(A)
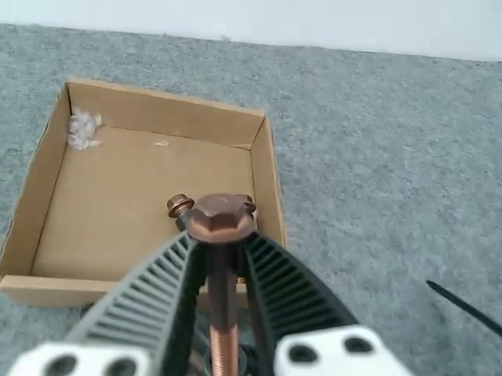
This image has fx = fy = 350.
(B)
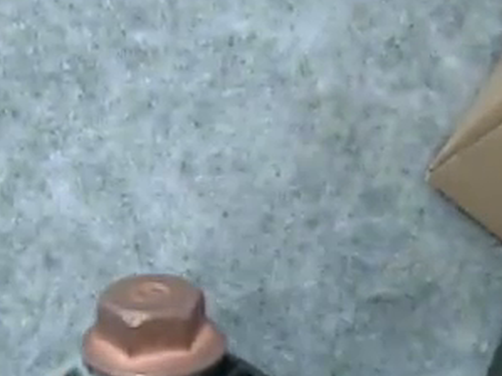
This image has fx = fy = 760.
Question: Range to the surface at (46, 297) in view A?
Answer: Around 18.6 centimeters.

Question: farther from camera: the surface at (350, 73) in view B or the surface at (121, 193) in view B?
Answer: That's the surface at (350, 73) in view B.

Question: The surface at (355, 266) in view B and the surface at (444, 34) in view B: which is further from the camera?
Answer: I think the surface at (444, 34) in view B.

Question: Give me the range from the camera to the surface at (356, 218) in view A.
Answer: I'd estimate 31.1 centimeters.

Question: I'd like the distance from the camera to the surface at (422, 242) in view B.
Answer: Close to 19.1 centimeters.

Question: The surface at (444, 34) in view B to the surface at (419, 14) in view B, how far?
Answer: Just about 0.9 centimeters.

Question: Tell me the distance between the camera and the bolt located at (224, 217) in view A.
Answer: Somewhere near 11.3 centimeters.

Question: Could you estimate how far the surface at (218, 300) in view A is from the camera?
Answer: Its depth is about 12.6 centimeters.

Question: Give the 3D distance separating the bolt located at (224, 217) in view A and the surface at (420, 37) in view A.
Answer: They're about 51.4 centimeters apart.

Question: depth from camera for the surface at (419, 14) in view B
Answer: Roughly 21.8 centimeters.

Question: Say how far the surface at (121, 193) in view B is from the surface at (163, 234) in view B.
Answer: The distance is about 1.3 centimeters.

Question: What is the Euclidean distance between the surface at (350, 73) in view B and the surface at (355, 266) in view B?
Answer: That's roughly 5.3 centimeters.

